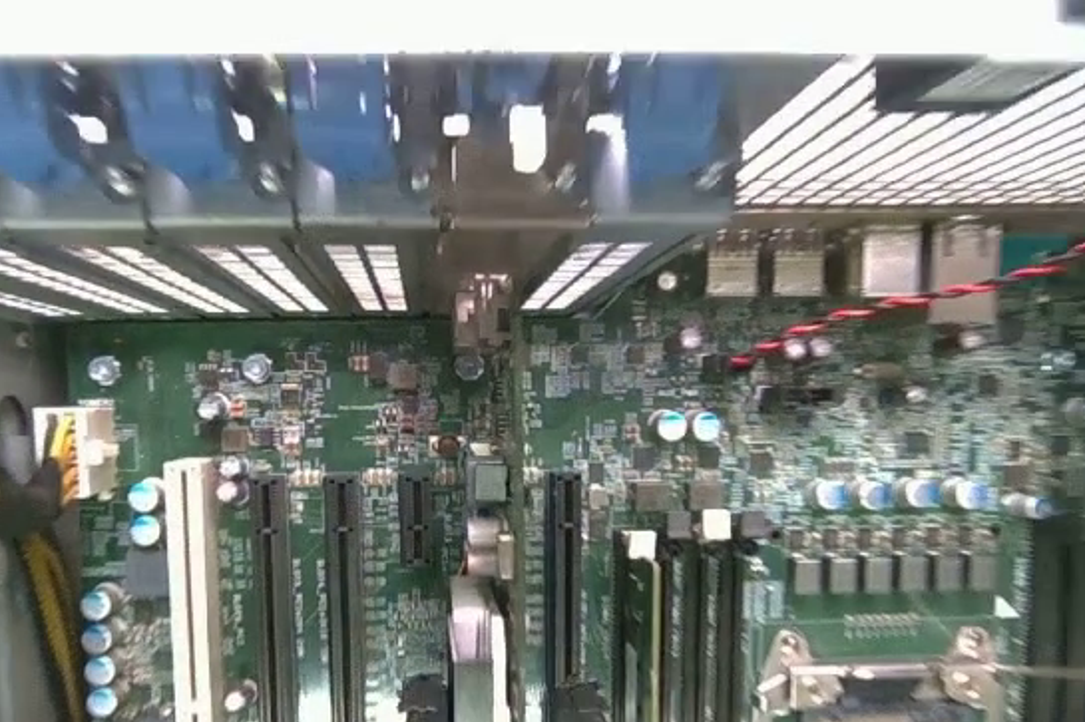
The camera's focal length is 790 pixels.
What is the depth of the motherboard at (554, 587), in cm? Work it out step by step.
Actual size: about 27.2 cm
Endpoints: (86, 616), (1032, 558)
Apparent size = sqrt((1032 - 86)^2 + (616 - 558)^2) = 948 px
Distance from the camera = focal length * actual size / apparent size = 790 * 27.2 / 948 = 22.7 cm
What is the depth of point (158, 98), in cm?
9.2
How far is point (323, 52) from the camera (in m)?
0.068
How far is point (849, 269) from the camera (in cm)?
20.1
